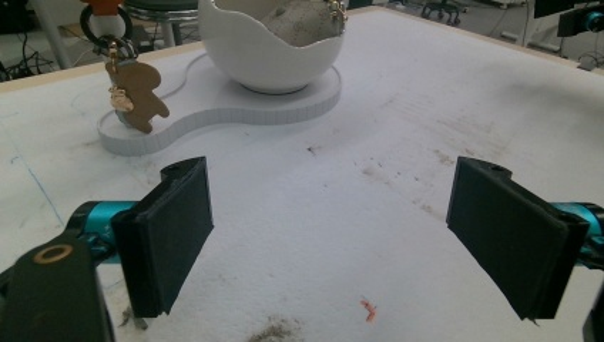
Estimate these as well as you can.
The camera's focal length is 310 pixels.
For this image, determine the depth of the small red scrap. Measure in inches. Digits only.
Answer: 6.4
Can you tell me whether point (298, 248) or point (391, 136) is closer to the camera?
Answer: point (298, 248)
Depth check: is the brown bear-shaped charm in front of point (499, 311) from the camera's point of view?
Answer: no
